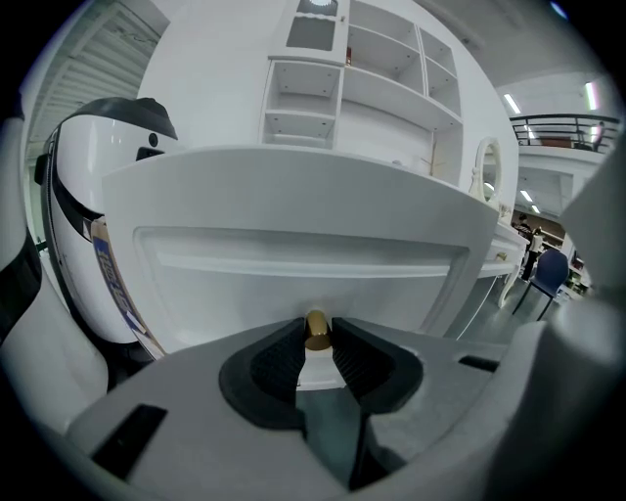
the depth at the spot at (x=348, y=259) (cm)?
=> About 11.7 centimeters
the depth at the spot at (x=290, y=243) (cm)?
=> About 11.0 centimeters
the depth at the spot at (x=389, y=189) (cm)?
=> About 10.2 centimeters
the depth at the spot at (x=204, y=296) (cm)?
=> About 11.4 centimeters
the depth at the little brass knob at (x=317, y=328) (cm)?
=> About 10.7 centimeters
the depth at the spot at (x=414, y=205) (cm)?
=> About 10.6 centimeters
